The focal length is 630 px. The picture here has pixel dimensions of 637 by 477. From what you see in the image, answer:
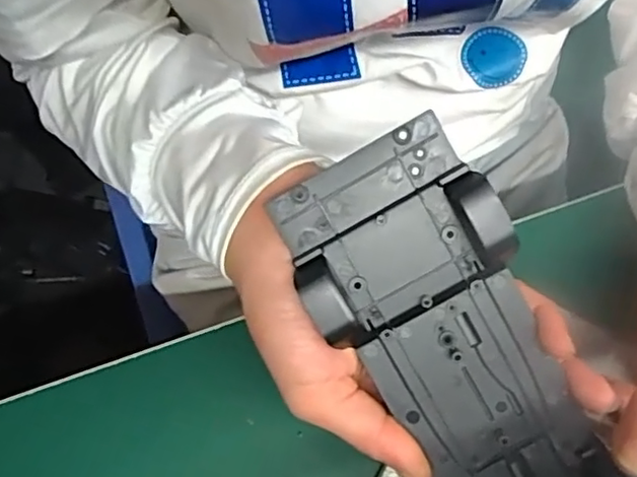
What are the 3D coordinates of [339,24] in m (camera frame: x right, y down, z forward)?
(0.010, -0.094, 0.291)

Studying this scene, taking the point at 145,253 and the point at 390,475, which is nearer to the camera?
the point at 390,475

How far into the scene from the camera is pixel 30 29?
29.7 cm

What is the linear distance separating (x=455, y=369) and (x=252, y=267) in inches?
3.57

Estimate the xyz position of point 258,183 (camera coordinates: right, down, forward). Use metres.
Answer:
(-0.024, -0.022, 0.261)

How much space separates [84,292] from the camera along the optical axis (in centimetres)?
86.8

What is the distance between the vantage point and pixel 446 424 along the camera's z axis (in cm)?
25.1

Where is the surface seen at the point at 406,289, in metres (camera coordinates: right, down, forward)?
(0.034, 0.020, 0.242)

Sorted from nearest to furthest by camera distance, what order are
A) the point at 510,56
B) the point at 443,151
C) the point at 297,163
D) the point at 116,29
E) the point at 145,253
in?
the point at 443,151 → the point at 297,163 → the point at 116,29 → the point at 510,56 → the point at 145,253

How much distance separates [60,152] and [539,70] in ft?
2.00

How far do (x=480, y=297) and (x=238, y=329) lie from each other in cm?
12.9

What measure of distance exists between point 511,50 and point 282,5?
0.16 metres

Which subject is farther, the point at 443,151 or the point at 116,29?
the point at 116,29

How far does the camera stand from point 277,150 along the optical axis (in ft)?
0.89

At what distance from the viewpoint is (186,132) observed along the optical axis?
0.955 ft

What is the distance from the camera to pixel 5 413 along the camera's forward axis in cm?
30.8

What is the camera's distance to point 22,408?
308 millimetres

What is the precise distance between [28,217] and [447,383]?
80.0 cm

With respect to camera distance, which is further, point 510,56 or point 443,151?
point 510,56

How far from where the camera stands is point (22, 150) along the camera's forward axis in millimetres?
816

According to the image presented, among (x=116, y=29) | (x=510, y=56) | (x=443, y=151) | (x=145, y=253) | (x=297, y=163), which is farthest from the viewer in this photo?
(x=145, y=253)

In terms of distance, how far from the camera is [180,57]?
1.100ft

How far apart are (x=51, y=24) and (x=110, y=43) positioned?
0.04 metres
